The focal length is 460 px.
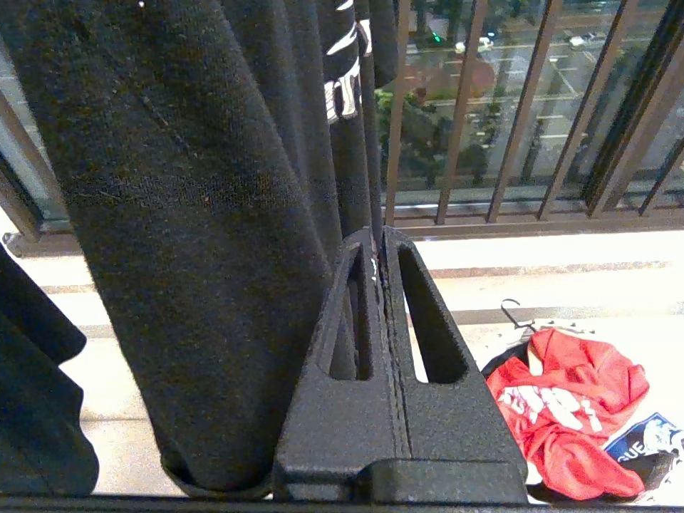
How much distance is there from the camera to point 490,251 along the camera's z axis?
114.3cm

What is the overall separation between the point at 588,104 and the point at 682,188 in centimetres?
40.7

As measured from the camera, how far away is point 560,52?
874 millimetres

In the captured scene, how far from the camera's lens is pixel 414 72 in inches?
34.74

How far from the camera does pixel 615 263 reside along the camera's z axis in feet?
3.68

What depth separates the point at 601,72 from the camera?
2.930 feet

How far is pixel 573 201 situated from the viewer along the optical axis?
116.6 cm

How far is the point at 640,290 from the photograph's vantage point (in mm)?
1243

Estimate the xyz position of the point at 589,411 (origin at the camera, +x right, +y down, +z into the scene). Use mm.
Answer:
(400, 250, 753)

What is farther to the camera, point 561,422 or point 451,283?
point 451,283

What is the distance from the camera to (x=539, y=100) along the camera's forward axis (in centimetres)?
94.6

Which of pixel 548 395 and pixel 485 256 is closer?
pixel 548 395

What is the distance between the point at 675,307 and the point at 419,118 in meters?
0.92

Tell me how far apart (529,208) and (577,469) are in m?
0.62

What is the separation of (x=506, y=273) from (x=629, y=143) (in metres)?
0.38

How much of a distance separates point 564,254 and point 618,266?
131 millimetres

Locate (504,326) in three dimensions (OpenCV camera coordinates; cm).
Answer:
(44.8, 19.2, 128.6)

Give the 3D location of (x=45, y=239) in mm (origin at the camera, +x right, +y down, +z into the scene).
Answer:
(-735, -44, 1142)

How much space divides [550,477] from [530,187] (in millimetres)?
650

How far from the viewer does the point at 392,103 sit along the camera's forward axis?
92.2cm
